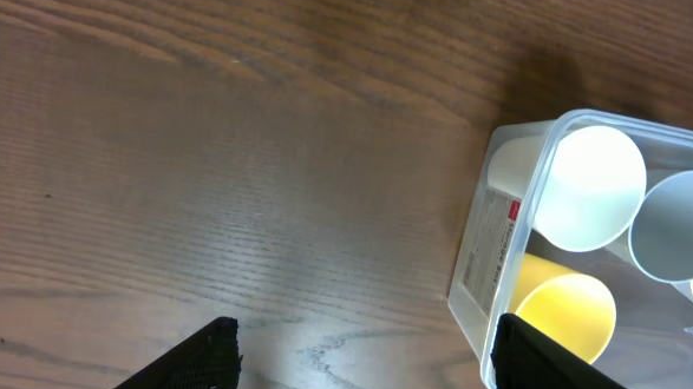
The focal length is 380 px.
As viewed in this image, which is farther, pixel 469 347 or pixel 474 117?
pixel 469 347

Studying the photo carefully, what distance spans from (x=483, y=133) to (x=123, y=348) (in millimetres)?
336

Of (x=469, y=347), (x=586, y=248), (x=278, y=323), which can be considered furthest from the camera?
(x=469, y=347)

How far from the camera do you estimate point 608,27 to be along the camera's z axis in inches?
11.71

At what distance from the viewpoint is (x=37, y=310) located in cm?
29.5

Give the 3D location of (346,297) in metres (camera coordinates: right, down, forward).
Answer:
(0.000, 0.086, 0.320)

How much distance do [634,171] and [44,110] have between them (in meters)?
0.39

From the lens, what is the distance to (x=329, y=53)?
0.920 ft

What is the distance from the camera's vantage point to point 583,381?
0.193 ft

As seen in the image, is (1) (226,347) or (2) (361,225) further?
(2) (361,225)

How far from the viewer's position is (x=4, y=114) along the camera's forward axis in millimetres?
267

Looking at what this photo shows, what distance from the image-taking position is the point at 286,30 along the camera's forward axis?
274mm

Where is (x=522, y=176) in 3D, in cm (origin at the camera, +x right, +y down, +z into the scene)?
(10.8, -1.1, 23.1)

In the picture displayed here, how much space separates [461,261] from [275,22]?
0.23 m

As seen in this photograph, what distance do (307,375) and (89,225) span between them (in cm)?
21.1

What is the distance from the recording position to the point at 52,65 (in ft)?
0.87

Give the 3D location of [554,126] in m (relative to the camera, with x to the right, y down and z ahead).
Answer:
(0.116, -0.038, 0.210)

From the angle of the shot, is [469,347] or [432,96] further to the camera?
[469,347]

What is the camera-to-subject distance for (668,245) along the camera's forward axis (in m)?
0.25

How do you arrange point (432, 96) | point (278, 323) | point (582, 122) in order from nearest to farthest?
point (582, 122), point (432, 96), point (278, 323)

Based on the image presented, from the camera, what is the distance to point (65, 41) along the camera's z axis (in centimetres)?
26.2

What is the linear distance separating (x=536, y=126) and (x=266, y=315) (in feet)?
0.81

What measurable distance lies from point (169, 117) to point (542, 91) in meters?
0.29
